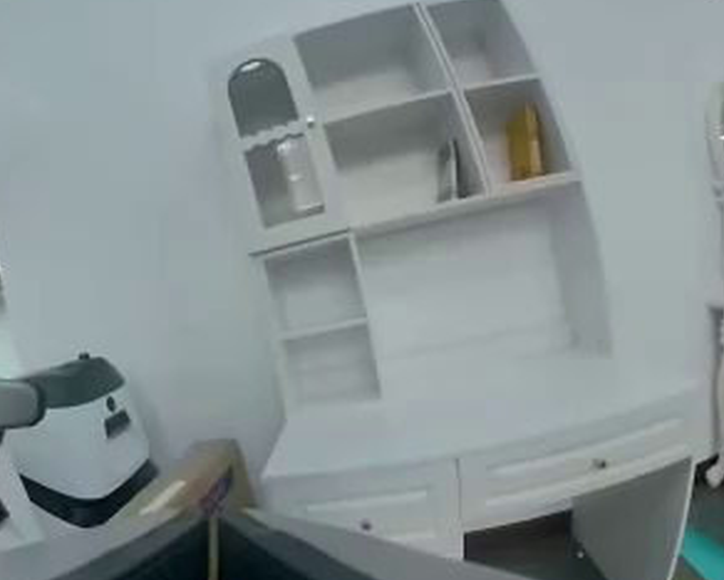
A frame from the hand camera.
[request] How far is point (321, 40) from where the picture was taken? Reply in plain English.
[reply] Measured from the camera, point (321, 40) is 114 centimeters away.
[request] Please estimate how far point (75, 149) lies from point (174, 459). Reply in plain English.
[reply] As the crow flies, point (75, 149) to point (174, 459) is 144 centimeters.
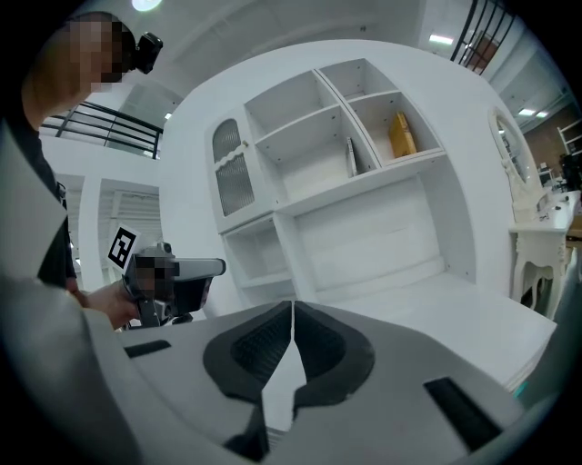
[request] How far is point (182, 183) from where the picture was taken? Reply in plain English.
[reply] Measured from the camera, point (182, 183) is 111 centimeters away.
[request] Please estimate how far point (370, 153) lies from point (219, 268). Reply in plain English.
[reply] As the crow flies, point (370, 153) to point (219, 268) is 54 centimeters.
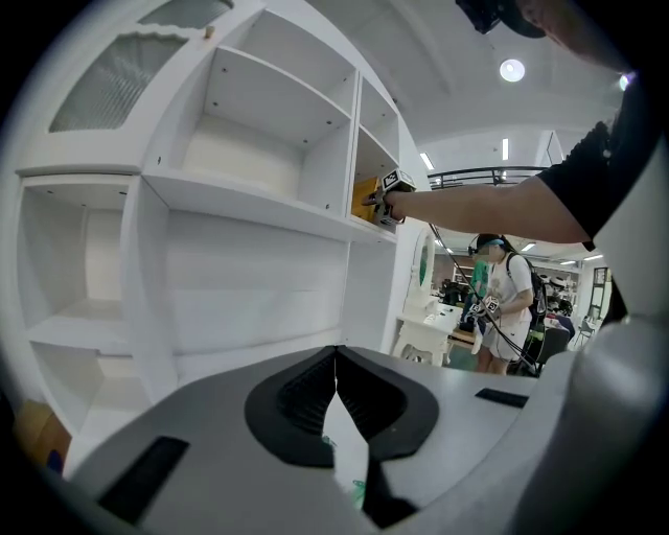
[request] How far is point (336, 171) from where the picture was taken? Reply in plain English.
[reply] Measured from the camera, point (336, 171) is 40 centimeters away.
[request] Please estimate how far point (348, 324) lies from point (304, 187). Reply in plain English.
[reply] As the crow flies, point (348, 324) to point (304, 187) is 63 centimeters.
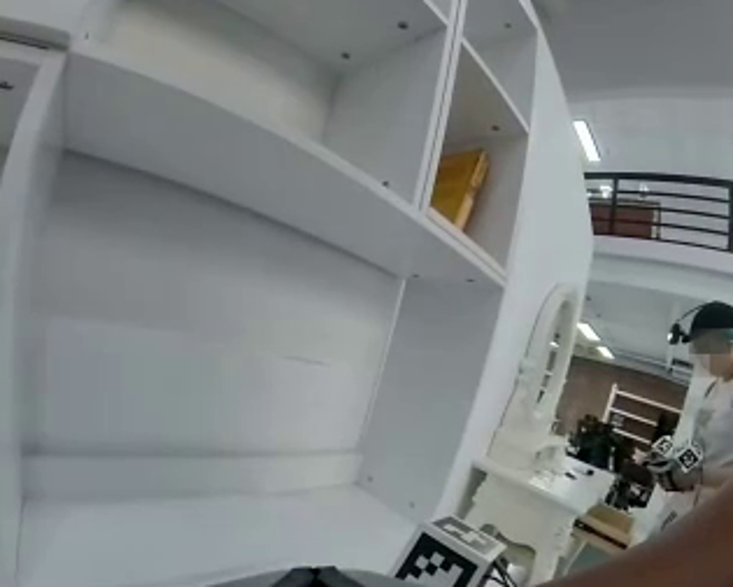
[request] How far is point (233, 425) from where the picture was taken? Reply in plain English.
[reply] Measured from the camera, point (233, 425) is 56 centimeters away.
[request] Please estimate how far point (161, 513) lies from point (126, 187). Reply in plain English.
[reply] As the crow flies, point (161, 513) to point (126, 187) is 49 centimeters.
